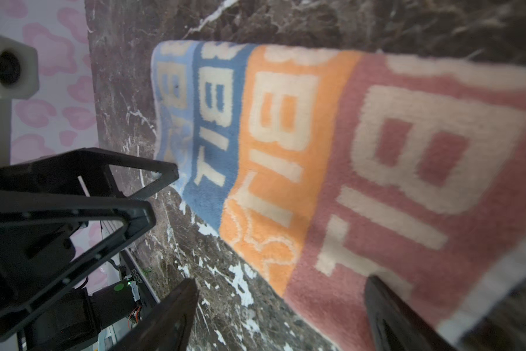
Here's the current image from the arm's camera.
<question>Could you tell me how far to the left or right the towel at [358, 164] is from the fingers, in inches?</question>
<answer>right by 1.4 inches</answer>
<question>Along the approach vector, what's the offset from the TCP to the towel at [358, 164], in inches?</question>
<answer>around 0.7 inches</answer>
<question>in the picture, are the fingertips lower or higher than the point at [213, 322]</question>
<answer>higher</answer>
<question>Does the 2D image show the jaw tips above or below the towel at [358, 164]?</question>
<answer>below</answer>
